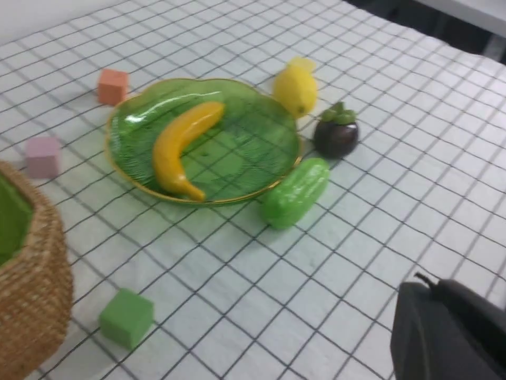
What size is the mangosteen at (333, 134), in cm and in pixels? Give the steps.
Real size ≈ 7.0 cm
Opposite edges: (319, 153), (353, 111)
Size in the image = √((353 - 319)² + (153 - 111)²) = 54 px
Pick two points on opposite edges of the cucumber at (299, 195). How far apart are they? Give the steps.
Real size ≈ 4.6 cm
Opposite edges: (284, 179), (311, 207)
Size in the image = √((311 - 284)² + (207 - 179)²) = 39 px
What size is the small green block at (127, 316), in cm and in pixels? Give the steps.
Real size ≈ 4.6 cm
Opposite edges: (113, 340), (140, 295)
Size in the image = √((140 - 113)² + (340 - 295)²) = 52 px
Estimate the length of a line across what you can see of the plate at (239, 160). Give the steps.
Real size ≈ 24.6 cm
Opposite edges: (106, 140), (301, 143)
Size in the image = √((301 - 106)² + (143 - 140)²) = 195 px
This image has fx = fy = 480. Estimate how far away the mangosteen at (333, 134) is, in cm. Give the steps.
Depth = focal length · real size / size in the image = 480 · 7.0 / 54 = 62.2 cm
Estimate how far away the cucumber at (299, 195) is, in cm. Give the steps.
Depth = focal length · real size / size in the image = 480 · 4.6 / 39 = 56.6 cm
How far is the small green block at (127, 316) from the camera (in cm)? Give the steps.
Depth = focal length · real size / size in the image = 480 · 4.6 / 52 = 42.5 cm
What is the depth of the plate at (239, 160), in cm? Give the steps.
Depth = focal length · real size / size in the image = 480 · 24.6 / 195 = 60.6 cm
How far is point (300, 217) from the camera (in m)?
0.553
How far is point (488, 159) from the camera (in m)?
0.685
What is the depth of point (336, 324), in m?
0.476
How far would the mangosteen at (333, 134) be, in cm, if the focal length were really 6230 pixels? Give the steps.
Depth = focal length · real size / size in the image = 6230 · 7.0 / 54 = 807.6 cm
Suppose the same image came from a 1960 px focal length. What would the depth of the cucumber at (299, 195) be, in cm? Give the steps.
Depth = focal length · real size / size in the image = 1960 · 4.6 / 39 = 231.2 cm
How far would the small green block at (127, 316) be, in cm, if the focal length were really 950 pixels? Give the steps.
Depth = focal length · real size / size in the image = 950 · 4.6 / 52 = 84.0 cm
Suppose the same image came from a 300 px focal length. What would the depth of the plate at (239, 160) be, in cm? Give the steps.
Depth = focal length · real size / size in the image = 300 · 24.6 / 195 = 37.8 cm
